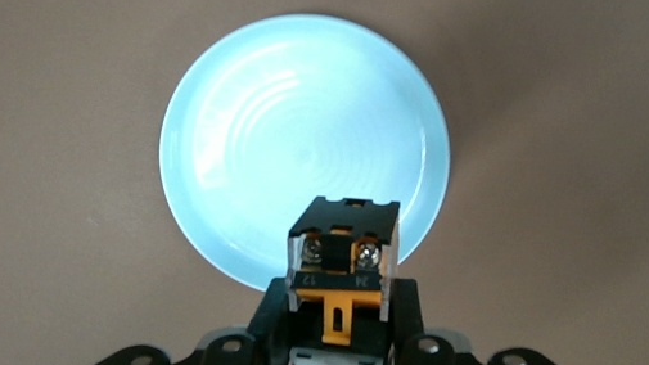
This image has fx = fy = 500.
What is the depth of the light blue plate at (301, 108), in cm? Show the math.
Physical span ~ 18.5 cm
Edges: (162, 175), (442, 116)
Apparent span = sqrt((442 - 162)**2 + (175 - 116)**2) = 286 px
Depth = focal length * physical span / apparent span = 500 * 18.5 / 286 = 32.3 cm
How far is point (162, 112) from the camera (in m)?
0.332
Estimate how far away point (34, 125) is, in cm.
32.9
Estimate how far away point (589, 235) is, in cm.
36.0
